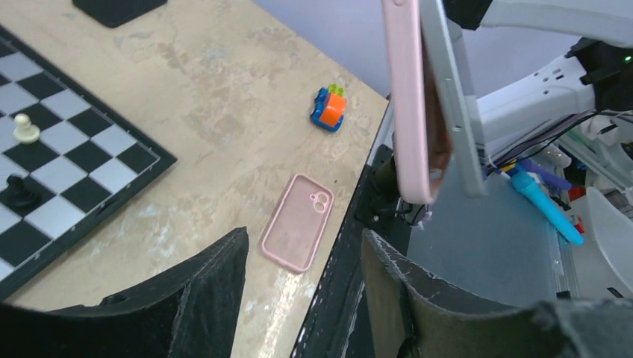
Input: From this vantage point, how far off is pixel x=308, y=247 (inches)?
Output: 18.5 inches, roughly.
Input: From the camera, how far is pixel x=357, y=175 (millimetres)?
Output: Somewhere near 595 millimetres.
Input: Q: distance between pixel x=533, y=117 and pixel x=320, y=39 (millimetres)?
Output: Straight line: 504 millimetres.
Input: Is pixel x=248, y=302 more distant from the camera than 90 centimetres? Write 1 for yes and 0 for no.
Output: 0
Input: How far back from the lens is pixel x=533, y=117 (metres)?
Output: Looks like 0.416 metres.
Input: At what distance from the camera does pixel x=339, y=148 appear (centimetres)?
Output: 61.1 centimetres, roughly.
